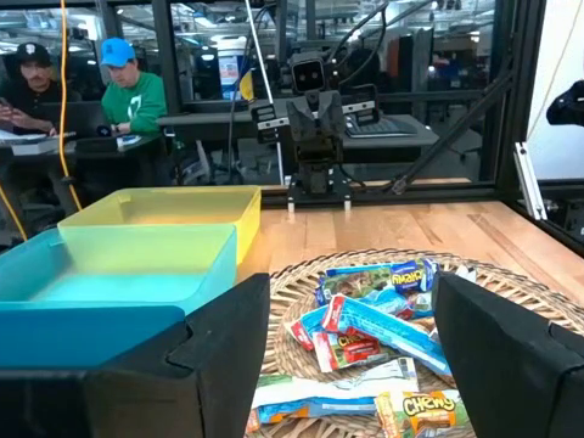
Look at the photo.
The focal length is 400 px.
the spot at (205, 352) z-depth: 6 cm.
the spot at (3, 248) depth from viewpoint: 306 cm.
the spot at (161, 63) to the spot at (205, 352) dist: 122 cm.
farther object (the spot at (161, 63) | the spot at (229, 296)): The spot at (161, 63).
additional distance the spot at (99, 130) beyond the spot at (76, 282): 176 cm.
camera-to-spot at (141, 280) distance: 53 cm.
